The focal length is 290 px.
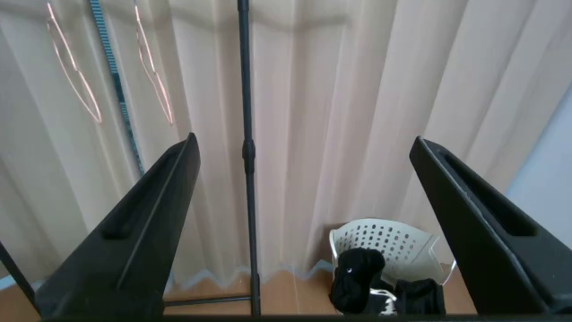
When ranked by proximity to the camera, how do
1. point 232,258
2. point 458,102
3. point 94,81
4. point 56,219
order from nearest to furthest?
point 94,81 < point 458,102 < point 56,219 < point 232,258

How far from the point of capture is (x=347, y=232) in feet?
4.067

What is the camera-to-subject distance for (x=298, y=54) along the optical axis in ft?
2.740

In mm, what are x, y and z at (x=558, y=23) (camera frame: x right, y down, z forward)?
(769, -388, 827)

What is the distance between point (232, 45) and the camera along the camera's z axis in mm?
795

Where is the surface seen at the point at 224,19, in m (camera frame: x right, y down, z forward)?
(-0.161, -0.370, 0.759)

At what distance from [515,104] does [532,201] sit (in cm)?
38.6

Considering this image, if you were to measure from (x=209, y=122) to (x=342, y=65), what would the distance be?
433 mm

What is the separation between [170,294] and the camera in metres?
1.280

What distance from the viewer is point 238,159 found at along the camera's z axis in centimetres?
102.9

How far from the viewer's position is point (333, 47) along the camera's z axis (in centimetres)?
79.4

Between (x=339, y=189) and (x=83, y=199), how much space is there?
3.005 ft

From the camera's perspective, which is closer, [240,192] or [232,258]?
[240,192]

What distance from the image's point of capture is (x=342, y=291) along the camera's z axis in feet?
3.182

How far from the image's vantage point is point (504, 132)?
1024 mm

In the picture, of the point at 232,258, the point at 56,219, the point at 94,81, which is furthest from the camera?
the point at 232,258

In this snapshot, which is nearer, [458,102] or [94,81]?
[94,81]

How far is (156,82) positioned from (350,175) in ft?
2.377

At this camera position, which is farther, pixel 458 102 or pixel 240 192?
pixel 240 192

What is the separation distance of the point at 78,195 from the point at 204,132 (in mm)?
494

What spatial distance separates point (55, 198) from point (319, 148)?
0.948 m

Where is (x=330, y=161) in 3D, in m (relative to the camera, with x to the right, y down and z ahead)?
(0.156, 0.000, 1.035)

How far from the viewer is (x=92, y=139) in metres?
0.919
